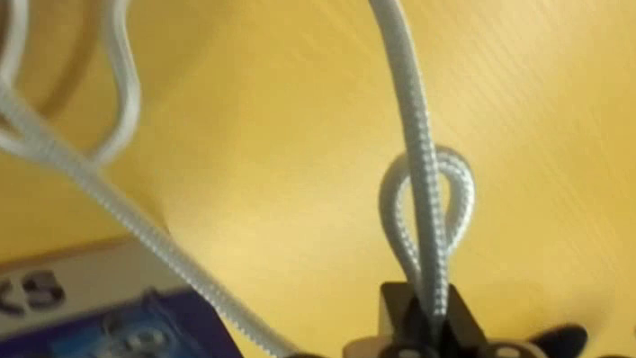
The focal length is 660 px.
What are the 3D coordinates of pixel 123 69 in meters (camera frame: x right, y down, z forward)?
(-0.066, -0.037, 0.226)

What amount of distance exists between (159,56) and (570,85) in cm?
24.0

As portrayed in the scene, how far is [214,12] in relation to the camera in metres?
0.241

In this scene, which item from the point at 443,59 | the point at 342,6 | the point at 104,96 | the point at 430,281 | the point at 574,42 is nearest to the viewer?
the point at 430,281

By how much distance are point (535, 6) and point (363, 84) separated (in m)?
0.093

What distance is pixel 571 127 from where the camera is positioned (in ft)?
1.350

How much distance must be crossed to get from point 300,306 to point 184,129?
0.145 meters

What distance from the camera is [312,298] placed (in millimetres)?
372

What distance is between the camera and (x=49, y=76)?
0.225 meters

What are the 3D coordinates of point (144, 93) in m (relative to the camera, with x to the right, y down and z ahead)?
(-0.064, -0.031, 0.245)

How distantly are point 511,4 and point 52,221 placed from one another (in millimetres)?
226

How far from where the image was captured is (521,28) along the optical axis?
32.8 centimetres

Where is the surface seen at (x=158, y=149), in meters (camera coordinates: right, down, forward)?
(-0.064, -0.012, 0.267)

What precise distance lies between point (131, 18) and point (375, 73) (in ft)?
0.374

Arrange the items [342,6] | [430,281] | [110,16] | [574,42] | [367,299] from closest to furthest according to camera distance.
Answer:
1. [430,281]
2. [110,16]
3. [342,6]
4. [574,42]
5. [367,299]

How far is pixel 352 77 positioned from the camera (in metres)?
0.296

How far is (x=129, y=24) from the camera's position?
0.227 metres

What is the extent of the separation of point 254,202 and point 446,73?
11.2cm

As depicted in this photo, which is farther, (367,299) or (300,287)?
(367,299)

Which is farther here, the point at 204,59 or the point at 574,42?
the point at 574,42

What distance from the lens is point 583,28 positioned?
13.79 inches

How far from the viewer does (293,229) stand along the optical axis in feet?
1.084
